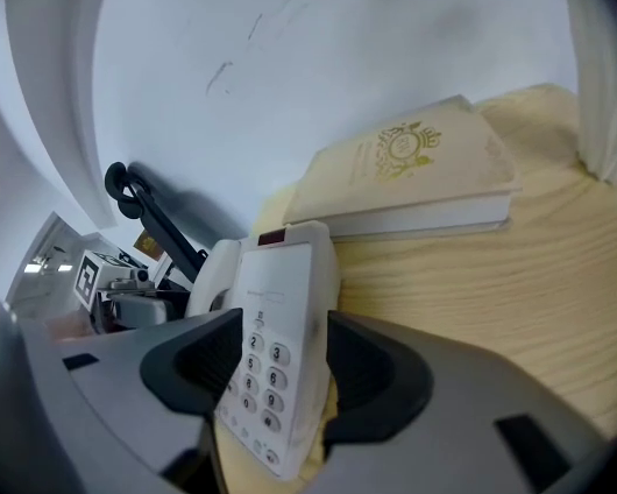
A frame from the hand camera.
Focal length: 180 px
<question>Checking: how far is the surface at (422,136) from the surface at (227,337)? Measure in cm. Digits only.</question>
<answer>22.3</answer>
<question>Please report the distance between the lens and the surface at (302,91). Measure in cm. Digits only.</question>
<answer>20.4</answer>
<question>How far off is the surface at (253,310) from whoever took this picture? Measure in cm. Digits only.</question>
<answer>14.8</answer>
